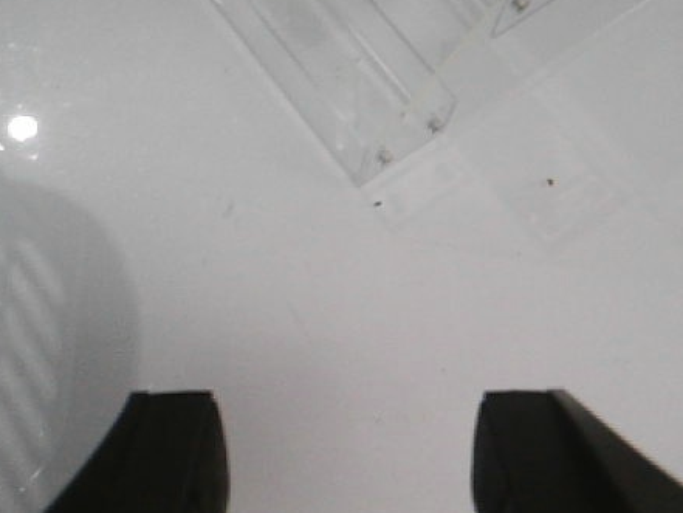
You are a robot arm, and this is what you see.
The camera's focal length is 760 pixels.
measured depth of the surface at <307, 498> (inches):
12
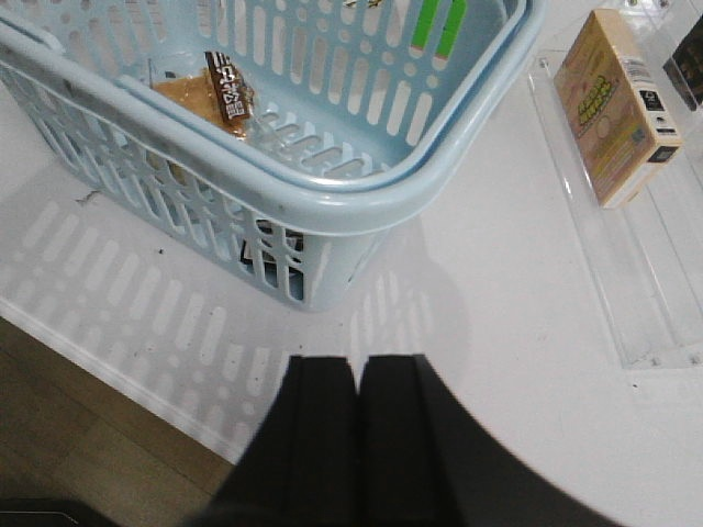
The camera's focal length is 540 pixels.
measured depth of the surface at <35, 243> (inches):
15
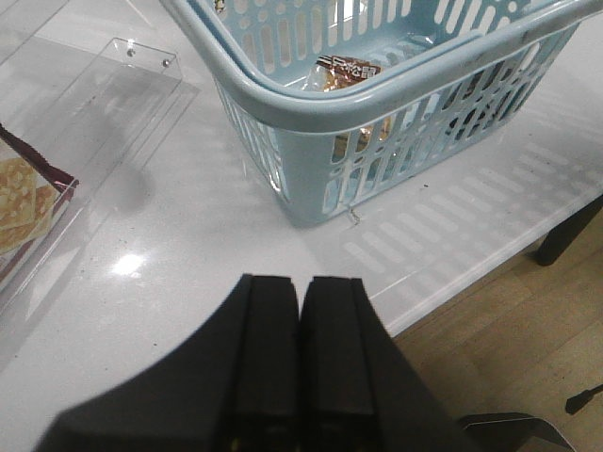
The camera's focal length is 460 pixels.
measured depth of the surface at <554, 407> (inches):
42
